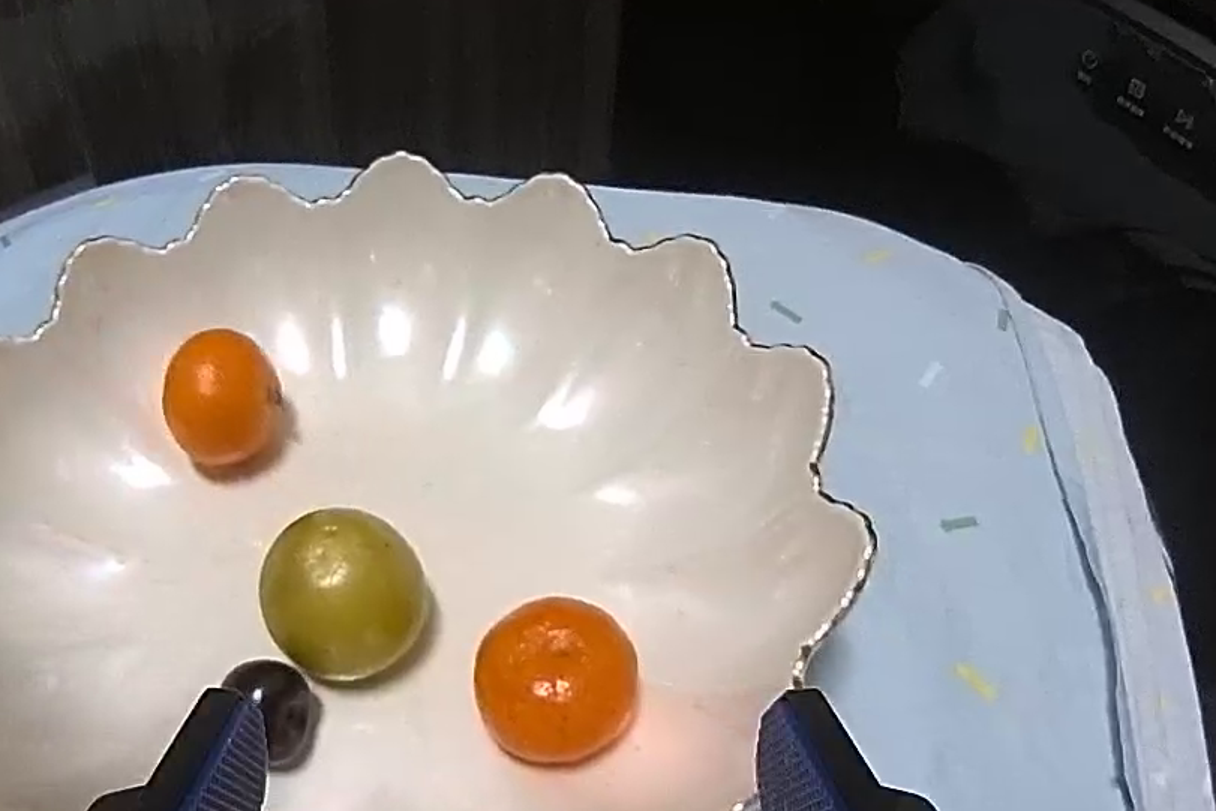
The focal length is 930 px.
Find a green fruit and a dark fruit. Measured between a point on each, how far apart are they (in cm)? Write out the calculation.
Green fruit: at (344, 591), depth: about 24.3 cm
Dark fruit: at (287, 705), depth: about 23.9 cm
Difference in the image plane: about 3.5 cm
Depth difference = 24.3 - 23.9 = 0.4 cm
Straight-line distance = sqrt(difference in the image plane^2 + depth difference^2) = sqrt(3.5^2 + 0.4^2) = 3.5 cm
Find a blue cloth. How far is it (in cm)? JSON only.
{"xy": [948, 469], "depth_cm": 31.6}
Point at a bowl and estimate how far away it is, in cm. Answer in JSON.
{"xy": [18, 603], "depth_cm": 26.2}
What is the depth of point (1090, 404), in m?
0.325
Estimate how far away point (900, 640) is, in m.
0.275
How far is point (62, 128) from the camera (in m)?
0.518
